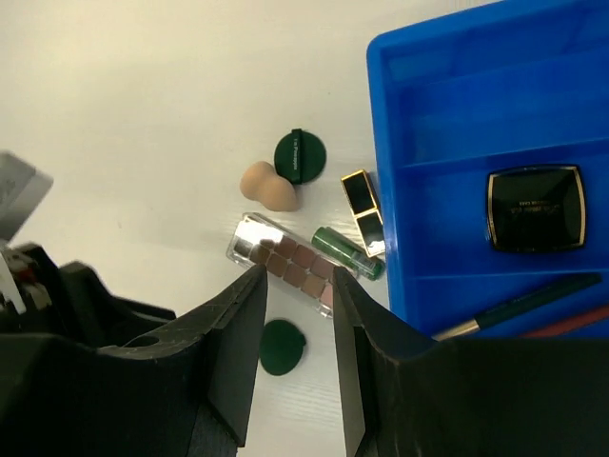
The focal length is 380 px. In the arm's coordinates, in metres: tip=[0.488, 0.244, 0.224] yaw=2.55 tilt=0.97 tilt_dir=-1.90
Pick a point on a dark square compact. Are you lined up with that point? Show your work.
Dark square compact: at (534, 208)
Where the gripper would land if lowered straight down: (386, 258)
Gap right in the image: about 0.114 m
Gap up in the image: about 0.040 m
Image right, in the arm's axes = (cos(yaw), sin(yaw)) = (cos(2.55), sin(2.55)) = (-0.830, 0.558)
Image up, in the arm's axes = (-sin(yaw), cos(yaw)) = (-0.558, -0.830)
Move = gap right * image right + gap up * image up = 0.114 * (-0.830, 0.558) + 0.040 * (-0.558, -0.830) = (-0.117, 0.030) m
Target = tip + move = (0.488, 0.244) + (-0.117, 0.030) = (0.371, 0.274) m
Length of the move = sqrt((-0.117)^2 + 0.030^2) = 0.121 m
Lined up (within 0.02 m)? 0.121 >= 0.02, so no
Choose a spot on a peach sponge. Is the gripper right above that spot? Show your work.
Peach sponge: at (269, 186)
Where the gripper would land if lowered straight down: (386, 258)
Gap right in the image: about -0.101 m
Gap up in the image: about 0.066 m
Image right, in the arm's axes = (cos(yaw), sin(yaw)) = (cos(2.55), sin(2.55)) = (-0.830, 0.558)
Image up, in the arm's axes = (-sin(yaw), cos(yaw)) = (-0.558, -0.830)
Move = gap right * image right + gap up * image up = -0.101 * (-0.830, 0.558) + 0.066 * (-0.558, -0.830) = (0.047, -0.111) m
Target = tip + move = (0.488, 0.244) + (0.047, -0.111) = (0.535, 0.133) m
Length of the move = sqrt(0.047^2 + (-0.111)^2) = 0.121 m
Lined up (within 0.02 m)? 0.121 >= 0.02, so no
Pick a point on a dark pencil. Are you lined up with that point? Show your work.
Dark pencil: at (519, 305)
Where the gripper would land if lowered straight down: (386, 258)
Gap right in the image: about 0.104 m
Gap up in the image: about -0.033 m
Image right, in the arm's axes = (cos(yaw), sin(yaw)) = (cos(2.55), sin(2.55)) = (-0.830, 0.558)
Image up, in the arm's axes = (-sin(yaw), cos(yaw)) = (-0.558, -0.830)
Move = gap right * image right + gap up * image up = 0.104 * (-0.830, 0.558) + (-0.033) * (-0.558, -0.830) = (-0.068, 0.085) m
Target = tip + move = (0.488, 0.244) + (-0.068, 0.085) = (0.420, 0.329) m
Length of the move = sqrt((-0.068)^2 + 0.085^2) = 0.109 m
Lined up (within 0.02 m)? 0.109 >= 0.02, so no
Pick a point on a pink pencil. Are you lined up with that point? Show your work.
Pink pencil: at (571, 324)
Where the gripper would land if lowered straight down: (386, 258)
Gap right in the image: about 0.139 m
Gap up in the image: about -0.046 m
Image right, in the arm's axes = (cos(yaw), sin(yaw)) = (cos(2.55), sin(2.55)) = (-0.830, 0.558)
Image up, in the arm's axes = (-sin(yaw), cos(yaw)) = (-0.558, -0.830)
Move = gap right * image right + gap up * image up = 0.139 * (-0.830, 0.558) + (-0.046) * (-0.558, -0.830) = (-0.090, 0.116) m
Target = tip + move = (0.488, 0.244) + (-0.090, 0.116) = (0.398, 0.360) m
Length of the move = sqrt((-0.090)^2 + 0.116^2) = 0.147 m
Lined up (within 0.02 m)? 0.147 >= 0.02, so no
